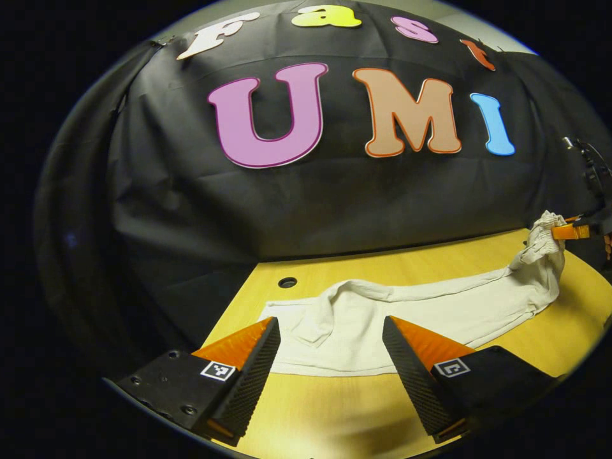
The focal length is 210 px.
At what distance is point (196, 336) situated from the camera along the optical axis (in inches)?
23.56

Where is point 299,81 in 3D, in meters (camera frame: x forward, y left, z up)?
(0.368, 0.031, 0.402)

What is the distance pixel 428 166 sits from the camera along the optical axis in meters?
0.46

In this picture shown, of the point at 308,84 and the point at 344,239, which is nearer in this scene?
the point at 308,84

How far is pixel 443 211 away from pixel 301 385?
0.61m

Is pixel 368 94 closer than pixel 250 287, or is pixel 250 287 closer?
pixel 368 94

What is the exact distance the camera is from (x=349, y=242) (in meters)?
0.58

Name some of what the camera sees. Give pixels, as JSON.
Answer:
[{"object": "waist", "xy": [545, 232]}, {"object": "yellow wooden table", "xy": [337, 414]}]

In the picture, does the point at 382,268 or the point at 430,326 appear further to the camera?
the point at 382,268

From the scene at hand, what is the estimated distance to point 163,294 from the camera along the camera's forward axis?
585 mm

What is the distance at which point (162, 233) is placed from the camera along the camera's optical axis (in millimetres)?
529

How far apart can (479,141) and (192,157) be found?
83.3 centimetres

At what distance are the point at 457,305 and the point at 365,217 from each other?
0.35 m

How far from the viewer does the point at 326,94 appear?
389 millimetres

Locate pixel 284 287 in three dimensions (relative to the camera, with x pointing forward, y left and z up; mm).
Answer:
(514, 60, -171)

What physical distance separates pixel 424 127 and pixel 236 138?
0.48 m

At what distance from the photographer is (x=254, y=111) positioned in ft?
1.33

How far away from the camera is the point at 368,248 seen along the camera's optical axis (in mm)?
591
